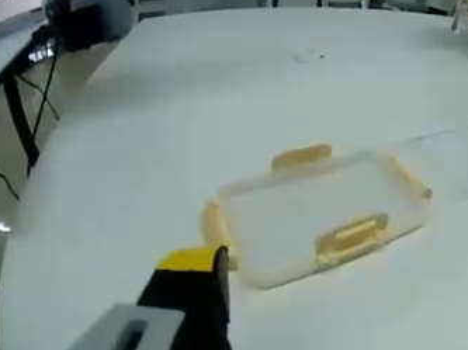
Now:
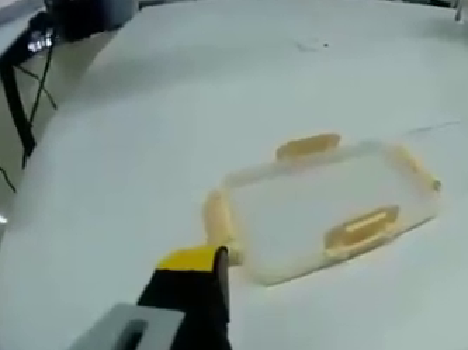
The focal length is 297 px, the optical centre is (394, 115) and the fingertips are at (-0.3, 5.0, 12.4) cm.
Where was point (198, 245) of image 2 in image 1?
[198, 245]
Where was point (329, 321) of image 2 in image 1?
[322, 323]
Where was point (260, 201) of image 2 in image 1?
[255, 210]
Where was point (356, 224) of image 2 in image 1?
[347, 230]
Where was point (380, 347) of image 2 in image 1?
out of view
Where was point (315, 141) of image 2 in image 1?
[307, 152]
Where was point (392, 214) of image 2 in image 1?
[382, 221]
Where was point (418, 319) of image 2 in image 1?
[408, 324]
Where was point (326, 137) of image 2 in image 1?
[317, 148]
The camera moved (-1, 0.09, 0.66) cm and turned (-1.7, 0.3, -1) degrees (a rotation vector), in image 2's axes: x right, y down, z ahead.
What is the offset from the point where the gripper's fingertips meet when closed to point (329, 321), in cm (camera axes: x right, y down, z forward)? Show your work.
Same point in image 1: (322, 323)
Lens distortion: too large to triangulate
Depth ≈ 15.0 cm
Right of the camera ≈ -4.0 cm
Down from the camera ≈ 12.9 cm
From the fingertips = (right, down, depth) - fingertips = (-4.0, 12.9, 15.0) - (-0.3, 5.0, 12.4) = (-3.7, 7.9, 2.6) cm
Between the fingers? no
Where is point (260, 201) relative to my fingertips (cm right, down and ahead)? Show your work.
Same point in image 1: (255, 210)
Lens distortion: too large to triangulate
Depth ≈ 22.1 cm
Right of the camera ≈ -11.1 cm
Down from the camera ≈ 7.2 cm
From the fingertips = (right, down, depth) - fingertips = (-11.1, 7.2, 22.1) - (-0.3, 5.0, 12.4) = (-10.8, 2.2, 9.7) cm
Between the fingers? no
